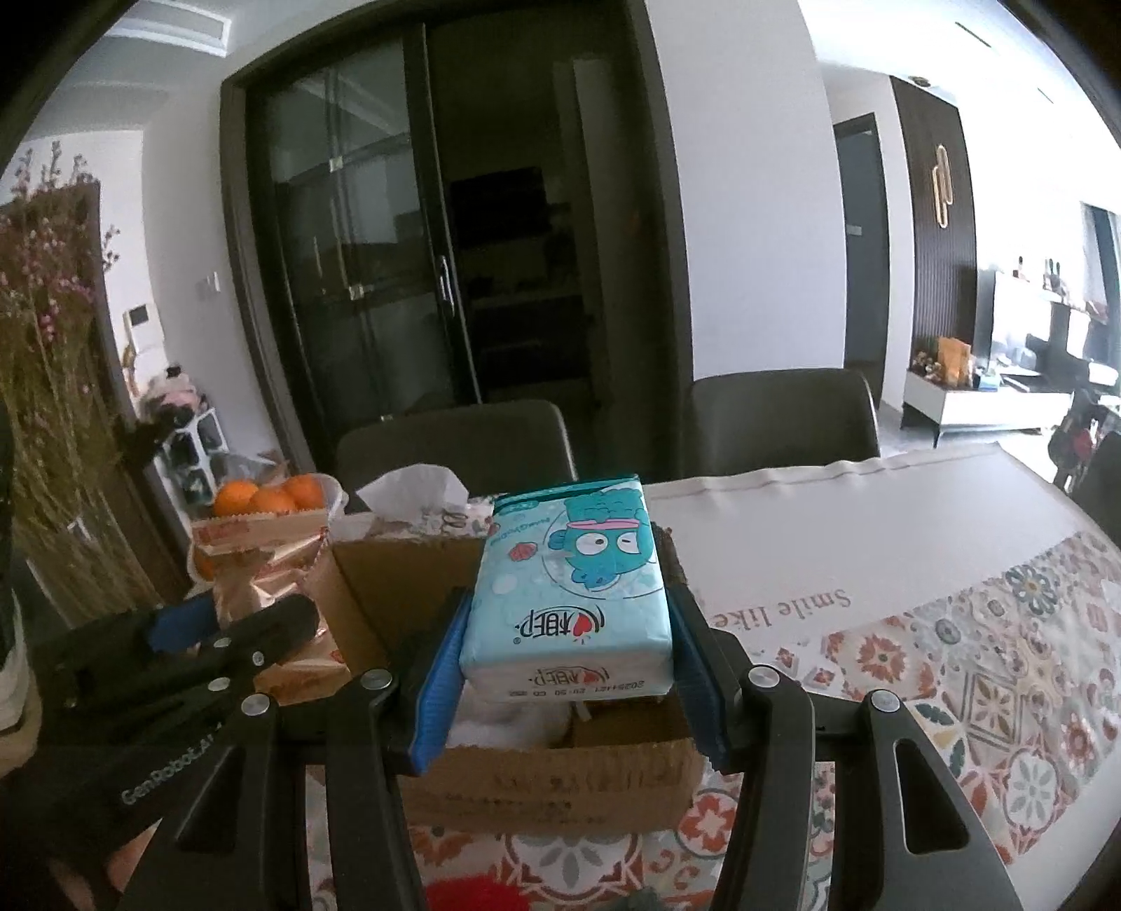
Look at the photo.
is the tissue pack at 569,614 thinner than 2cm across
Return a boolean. False
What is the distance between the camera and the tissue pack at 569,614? Around 99mm
